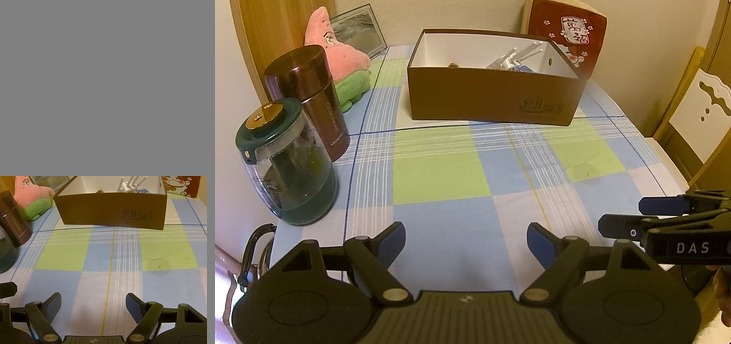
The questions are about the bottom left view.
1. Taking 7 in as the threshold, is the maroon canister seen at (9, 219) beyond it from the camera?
yes
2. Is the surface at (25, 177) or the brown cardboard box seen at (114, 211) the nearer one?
the brown cardboard box seen at (114, 211)
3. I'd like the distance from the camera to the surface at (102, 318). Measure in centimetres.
27.9 cm
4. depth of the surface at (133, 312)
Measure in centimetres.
11.5 cm
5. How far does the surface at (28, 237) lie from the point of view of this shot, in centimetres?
49.1 cm
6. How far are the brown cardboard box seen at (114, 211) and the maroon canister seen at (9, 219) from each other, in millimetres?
336 mm
